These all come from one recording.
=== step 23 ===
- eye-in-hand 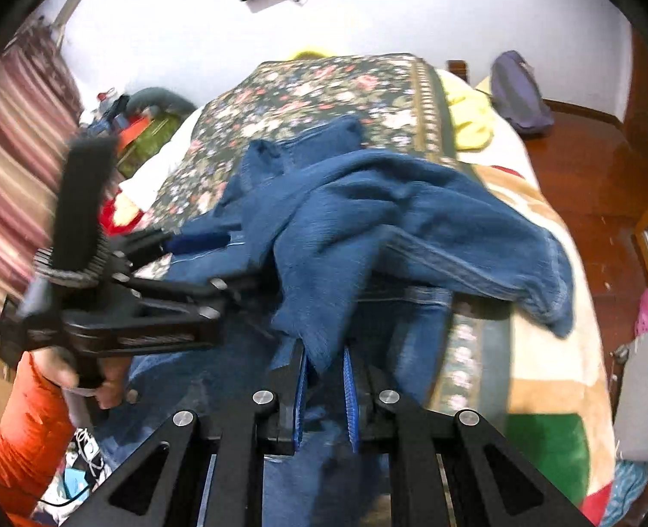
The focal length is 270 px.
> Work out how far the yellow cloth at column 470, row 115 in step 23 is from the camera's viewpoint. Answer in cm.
Approximately 34.2 cm.
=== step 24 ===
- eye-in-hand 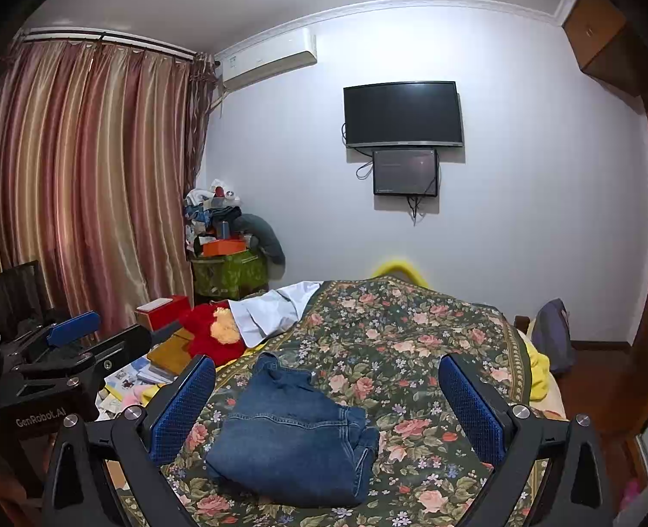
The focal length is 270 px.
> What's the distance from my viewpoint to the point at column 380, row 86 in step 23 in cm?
I'd say 44.7 cm.
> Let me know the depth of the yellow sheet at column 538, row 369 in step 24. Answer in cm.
47.0 cm, roughly.
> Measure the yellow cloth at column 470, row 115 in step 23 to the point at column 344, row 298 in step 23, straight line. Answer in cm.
I'd say 42.0 cm.
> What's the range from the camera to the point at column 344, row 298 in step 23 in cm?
11.7 cm or so.
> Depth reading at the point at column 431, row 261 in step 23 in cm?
Looks like 15.8 cm.
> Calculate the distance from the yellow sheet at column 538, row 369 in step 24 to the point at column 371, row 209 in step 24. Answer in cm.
Just about 141.1 cm.
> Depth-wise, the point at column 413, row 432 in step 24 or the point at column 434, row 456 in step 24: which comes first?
Should be the point at column 434, row 456 in step 24.
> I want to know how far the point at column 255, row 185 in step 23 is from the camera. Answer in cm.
I'd say 35.8 cm.
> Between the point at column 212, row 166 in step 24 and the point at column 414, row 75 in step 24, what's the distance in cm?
184.3 cm
